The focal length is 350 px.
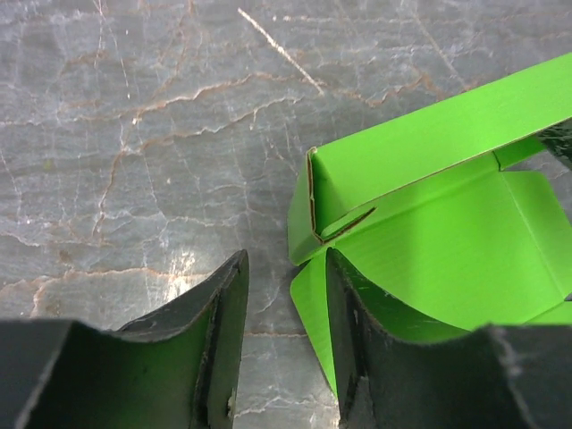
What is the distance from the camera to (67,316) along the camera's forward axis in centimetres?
16.5

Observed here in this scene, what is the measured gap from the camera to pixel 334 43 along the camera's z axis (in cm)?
20.2

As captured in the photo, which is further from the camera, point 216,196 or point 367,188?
point 216,196

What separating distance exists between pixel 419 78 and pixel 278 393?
0.189m

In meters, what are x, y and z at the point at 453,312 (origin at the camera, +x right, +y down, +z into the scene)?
(0.084, 0.051, 0.182)

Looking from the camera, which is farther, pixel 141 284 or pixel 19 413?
pixel 141 284

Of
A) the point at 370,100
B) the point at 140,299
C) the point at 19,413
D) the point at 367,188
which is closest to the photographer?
the point at 19,413

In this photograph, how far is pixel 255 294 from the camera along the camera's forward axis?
17.5 cm

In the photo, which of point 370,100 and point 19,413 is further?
point 370,100

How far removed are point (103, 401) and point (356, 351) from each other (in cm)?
5.7

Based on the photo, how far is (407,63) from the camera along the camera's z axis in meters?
0.204

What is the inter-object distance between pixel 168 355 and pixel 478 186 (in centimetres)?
18.8

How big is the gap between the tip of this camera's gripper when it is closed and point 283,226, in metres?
0.036

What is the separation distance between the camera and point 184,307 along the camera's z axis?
0.088m

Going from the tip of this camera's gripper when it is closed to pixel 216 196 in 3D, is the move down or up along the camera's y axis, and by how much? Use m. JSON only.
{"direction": "up", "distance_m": 0.029}

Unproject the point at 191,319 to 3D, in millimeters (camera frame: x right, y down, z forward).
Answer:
(-23, 24, 80)

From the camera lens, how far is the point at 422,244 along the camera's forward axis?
18.4 cm

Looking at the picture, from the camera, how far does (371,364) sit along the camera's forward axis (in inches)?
2.67

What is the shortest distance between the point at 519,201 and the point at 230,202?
0.159 metres

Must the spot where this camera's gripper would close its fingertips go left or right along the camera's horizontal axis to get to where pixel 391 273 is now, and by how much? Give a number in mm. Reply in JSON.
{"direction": "right", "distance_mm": 54}

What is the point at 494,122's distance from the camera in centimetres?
11.4

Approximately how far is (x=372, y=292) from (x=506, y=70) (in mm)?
190

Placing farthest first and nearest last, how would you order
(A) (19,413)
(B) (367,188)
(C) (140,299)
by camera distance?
1. (C) (140,299)
2. (B) (367,188)
3. (A) (19,413)

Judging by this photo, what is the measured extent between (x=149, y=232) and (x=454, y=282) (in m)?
0.159

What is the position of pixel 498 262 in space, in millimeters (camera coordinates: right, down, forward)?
(111, 25, 187)

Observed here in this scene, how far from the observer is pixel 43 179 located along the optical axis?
0.568 feet

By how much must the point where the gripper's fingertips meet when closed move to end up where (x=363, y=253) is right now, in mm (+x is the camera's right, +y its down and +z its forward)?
(39, 0, 31)
